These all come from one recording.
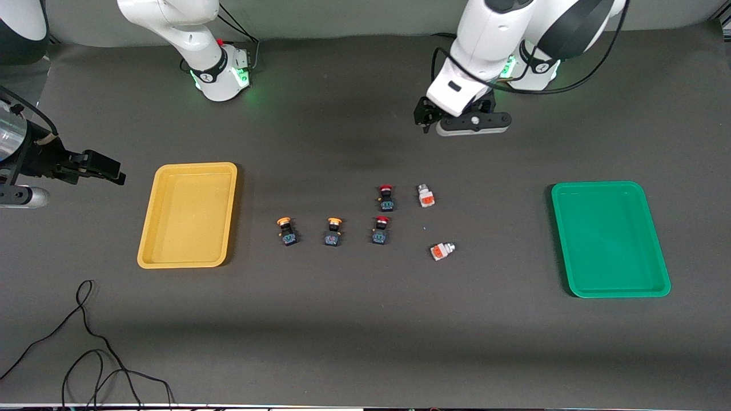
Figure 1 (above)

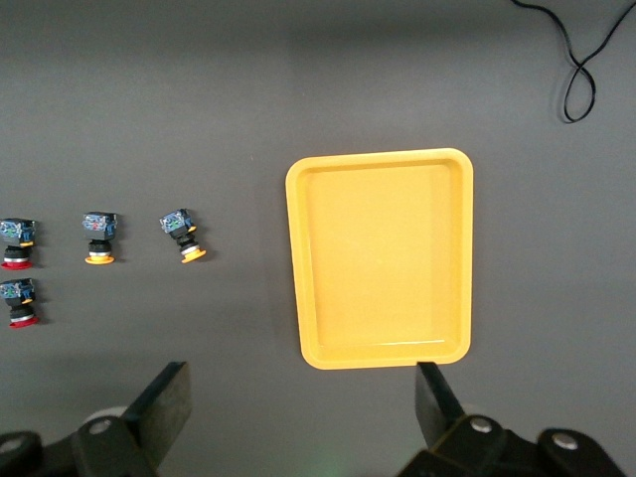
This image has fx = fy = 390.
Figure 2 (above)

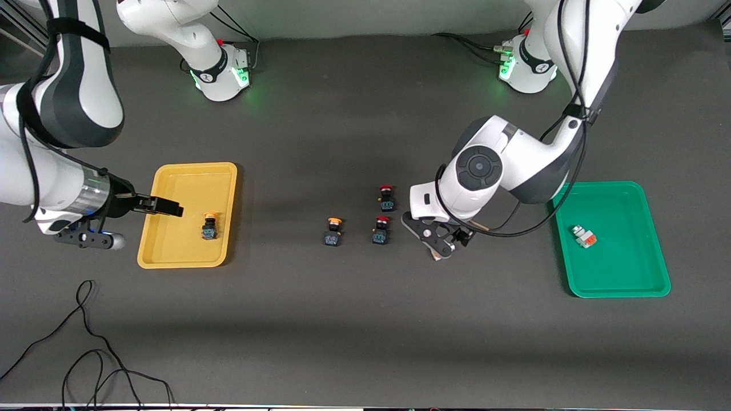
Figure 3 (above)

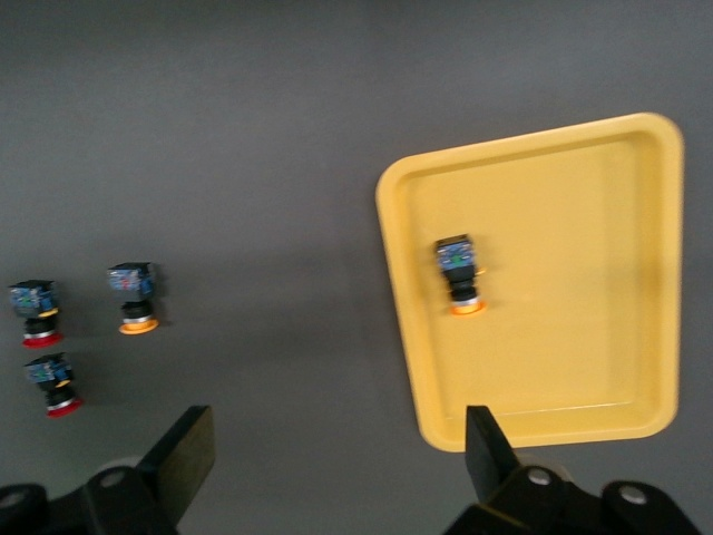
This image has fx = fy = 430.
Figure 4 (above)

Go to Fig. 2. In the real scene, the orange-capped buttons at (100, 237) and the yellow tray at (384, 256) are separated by 44.0 cm, point to point.
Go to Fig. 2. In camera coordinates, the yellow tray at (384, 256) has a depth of 59.9 cm.
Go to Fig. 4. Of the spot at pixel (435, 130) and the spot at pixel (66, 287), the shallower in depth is the spot at pixel (435, 130).
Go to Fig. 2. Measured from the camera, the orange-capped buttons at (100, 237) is 59.2 cm away.
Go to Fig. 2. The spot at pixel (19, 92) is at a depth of 57.0 cm.
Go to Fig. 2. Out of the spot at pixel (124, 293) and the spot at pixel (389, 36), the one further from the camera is the spot at pixel (124, 293).
